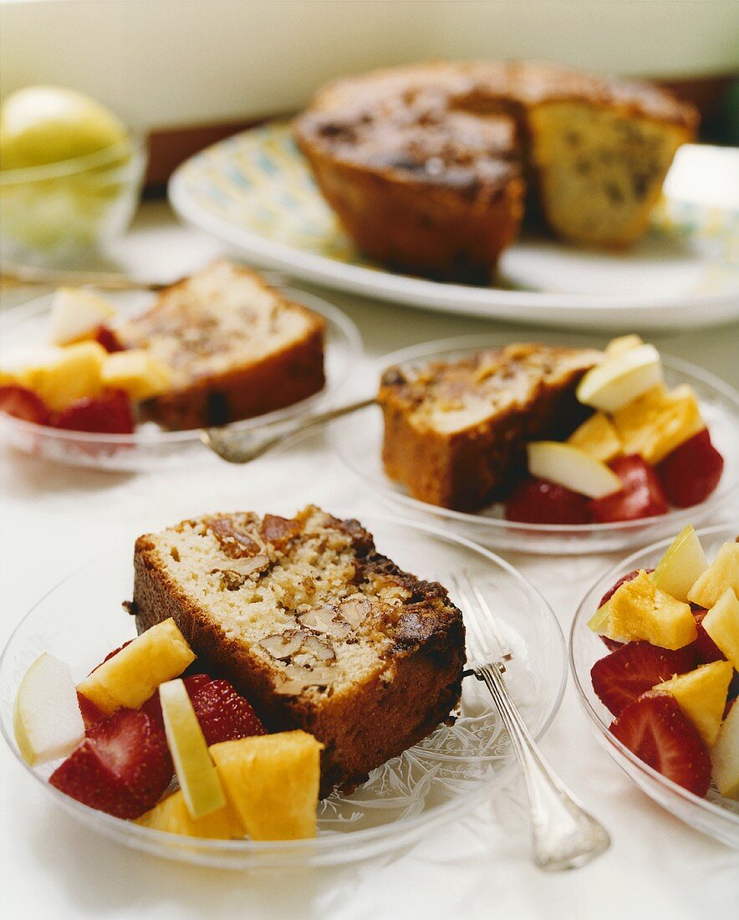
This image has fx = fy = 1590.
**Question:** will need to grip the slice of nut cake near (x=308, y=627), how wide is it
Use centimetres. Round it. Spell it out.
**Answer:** six centimetres

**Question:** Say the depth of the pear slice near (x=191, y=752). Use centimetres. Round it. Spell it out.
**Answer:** forty-three centimetres

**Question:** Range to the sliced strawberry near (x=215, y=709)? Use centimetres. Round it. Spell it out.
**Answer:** forty-five centimetres

